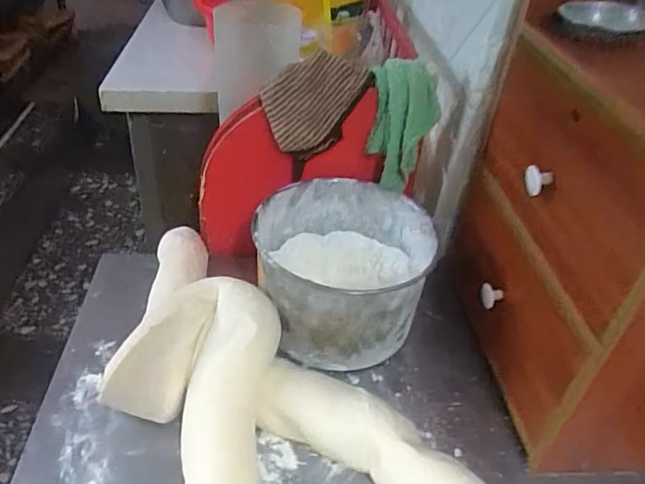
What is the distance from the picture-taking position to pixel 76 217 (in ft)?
7.128

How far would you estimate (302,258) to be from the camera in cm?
73.5

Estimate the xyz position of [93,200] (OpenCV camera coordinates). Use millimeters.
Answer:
(-1005, -183, 2251)

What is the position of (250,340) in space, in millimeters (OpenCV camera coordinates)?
(-78, 105, 560)

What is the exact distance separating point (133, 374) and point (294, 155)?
33.0 cm

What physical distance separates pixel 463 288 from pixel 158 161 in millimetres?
947

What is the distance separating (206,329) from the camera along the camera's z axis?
56.4 cm

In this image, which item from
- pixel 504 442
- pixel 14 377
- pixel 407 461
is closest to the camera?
pixel 407 461

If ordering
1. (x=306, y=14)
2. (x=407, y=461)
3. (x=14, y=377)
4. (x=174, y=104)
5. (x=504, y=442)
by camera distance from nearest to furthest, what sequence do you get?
(x=407, y=461) < (x=504, y=442) < (x=306, y=14) < (x=174, y=104) < (x=14, y=377)

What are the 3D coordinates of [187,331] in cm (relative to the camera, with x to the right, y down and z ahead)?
(-14.2, 9.4, 54.4)

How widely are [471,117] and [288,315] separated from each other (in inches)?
13.35

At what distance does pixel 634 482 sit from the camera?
0.564 metres

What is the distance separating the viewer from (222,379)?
0.535 metres

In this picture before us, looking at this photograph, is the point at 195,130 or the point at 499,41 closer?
the point at 499,41

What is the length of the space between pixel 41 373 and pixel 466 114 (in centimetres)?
155.7

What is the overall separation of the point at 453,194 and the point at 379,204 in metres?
0.115

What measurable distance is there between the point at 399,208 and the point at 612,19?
286mm

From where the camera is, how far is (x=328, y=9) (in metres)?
0.893

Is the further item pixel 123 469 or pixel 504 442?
pixel 504 442

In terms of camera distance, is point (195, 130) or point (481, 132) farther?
point (195, 130)

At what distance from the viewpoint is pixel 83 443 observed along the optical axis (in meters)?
0.535

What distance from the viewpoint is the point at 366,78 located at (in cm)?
63.4

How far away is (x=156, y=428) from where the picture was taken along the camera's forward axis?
55.1 cm
